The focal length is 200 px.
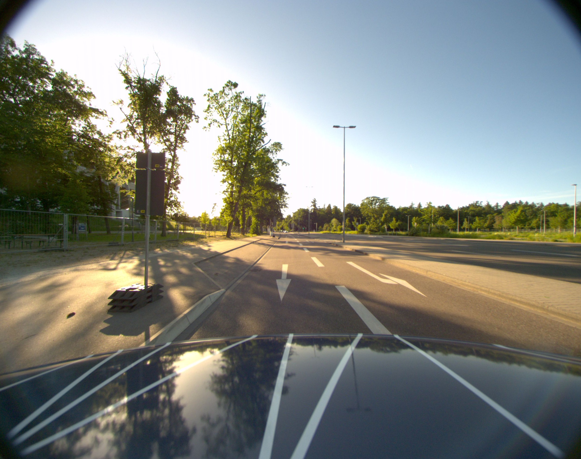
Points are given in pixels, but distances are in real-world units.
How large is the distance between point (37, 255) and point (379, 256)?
16683mm

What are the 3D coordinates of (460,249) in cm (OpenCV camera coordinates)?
(1186, 125, 1429)

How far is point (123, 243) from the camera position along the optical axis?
666 inches

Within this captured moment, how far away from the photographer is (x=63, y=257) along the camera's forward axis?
31.3 ft

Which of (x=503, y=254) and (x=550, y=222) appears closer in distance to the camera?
(x=503, y=254)

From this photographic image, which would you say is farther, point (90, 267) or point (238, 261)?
point (238, 261)

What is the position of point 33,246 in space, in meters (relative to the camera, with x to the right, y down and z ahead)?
(-16.83, 0.93, 13.28)

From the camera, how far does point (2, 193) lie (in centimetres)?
1997

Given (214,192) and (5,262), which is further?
(214,192)

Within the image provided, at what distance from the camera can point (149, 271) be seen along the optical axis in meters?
7.52

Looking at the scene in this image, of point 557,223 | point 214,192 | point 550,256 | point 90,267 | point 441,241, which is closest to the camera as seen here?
point 90,267

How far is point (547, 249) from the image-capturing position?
537 inches

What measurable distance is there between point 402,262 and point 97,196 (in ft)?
113

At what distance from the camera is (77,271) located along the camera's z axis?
23.4ft

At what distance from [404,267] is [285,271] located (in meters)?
4.57

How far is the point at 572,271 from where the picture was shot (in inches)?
281

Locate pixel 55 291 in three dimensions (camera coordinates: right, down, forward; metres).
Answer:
(-5.76, 1.46, 4.99)

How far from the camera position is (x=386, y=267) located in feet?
27.8

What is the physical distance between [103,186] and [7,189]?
996 centimetres

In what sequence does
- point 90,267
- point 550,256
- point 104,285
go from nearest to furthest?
point 104,285 < point 90,267 < point 550,256

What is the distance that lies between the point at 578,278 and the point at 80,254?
19869 mm

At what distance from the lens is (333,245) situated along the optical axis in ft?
64.6

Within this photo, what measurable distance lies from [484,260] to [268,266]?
10297mm
